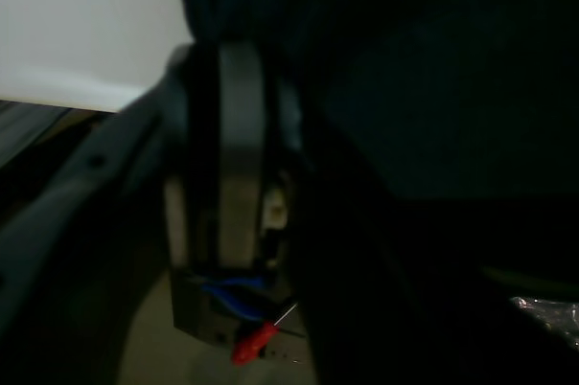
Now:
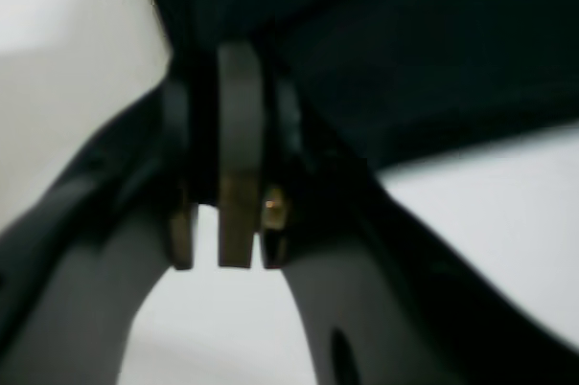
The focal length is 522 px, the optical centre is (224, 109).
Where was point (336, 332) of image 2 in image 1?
on the gripper
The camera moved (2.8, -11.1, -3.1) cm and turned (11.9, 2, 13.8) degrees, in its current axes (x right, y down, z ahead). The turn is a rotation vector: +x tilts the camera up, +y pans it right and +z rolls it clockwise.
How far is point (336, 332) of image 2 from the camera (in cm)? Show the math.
Same point in image 1: it moves with the camera, so can't triangulate
Depth by eye ~ 7.8 cm
